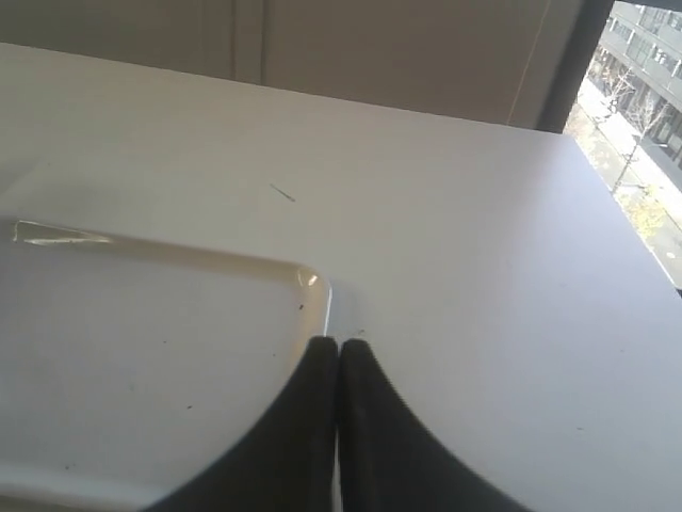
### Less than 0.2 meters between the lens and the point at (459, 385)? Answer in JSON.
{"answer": false}

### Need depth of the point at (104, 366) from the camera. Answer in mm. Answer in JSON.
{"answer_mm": 305}

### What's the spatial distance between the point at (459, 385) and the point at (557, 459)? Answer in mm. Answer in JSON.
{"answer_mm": 64}

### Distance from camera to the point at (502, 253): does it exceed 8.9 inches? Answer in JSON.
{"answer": true}

